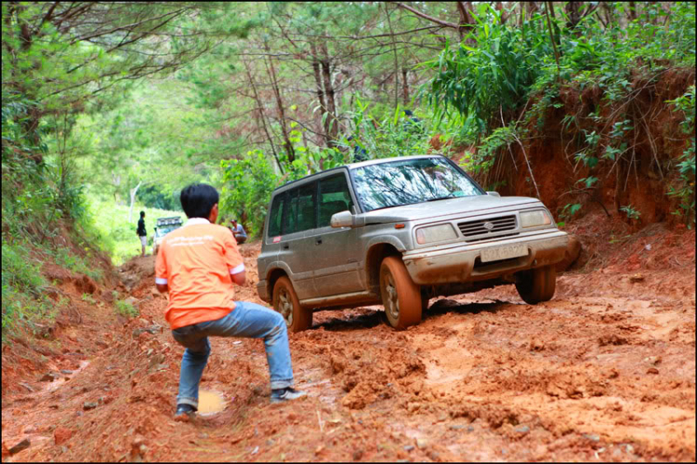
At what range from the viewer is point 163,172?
54188 millimetres

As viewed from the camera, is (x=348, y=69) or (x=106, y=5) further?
(x=348, y=69)

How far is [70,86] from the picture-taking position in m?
10.9

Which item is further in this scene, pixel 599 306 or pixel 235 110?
pixel 235 110

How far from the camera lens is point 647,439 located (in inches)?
136

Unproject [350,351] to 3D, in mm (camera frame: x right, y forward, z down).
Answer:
(22, 6539, 1121)

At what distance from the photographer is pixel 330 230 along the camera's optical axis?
827 centimetres

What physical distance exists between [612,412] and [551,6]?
615cm

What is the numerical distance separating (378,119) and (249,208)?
8.89 metres

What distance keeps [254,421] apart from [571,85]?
23.5ft

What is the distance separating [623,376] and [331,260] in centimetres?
414

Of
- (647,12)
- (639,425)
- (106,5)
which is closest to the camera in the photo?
(639,425)

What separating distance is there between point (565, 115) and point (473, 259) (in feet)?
13.8

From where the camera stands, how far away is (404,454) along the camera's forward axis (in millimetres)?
3594

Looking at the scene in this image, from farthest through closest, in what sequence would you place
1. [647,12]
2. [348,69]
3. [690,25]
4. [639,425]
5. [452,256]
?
[348,69], [647,12], [690,25], [452,256], [639,425]

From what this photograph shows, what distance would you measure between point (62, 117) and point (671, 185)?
12.6 metres

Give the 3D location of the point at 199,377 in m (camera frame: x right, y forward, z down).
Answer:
(-1.10, 5.15, 1.07)

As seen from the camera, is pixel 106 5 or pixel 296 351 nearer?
pixel 296 351

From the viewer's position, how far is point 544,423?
3.86 meters

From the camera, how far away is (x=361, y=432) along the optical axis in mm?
4008

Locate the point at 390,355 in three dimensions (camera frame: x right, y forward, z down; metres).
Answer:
(0.36, 6.00, 1.06)

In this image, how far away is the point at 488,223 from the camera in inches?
280

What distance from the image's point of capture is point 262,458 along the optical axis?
12.5 ft
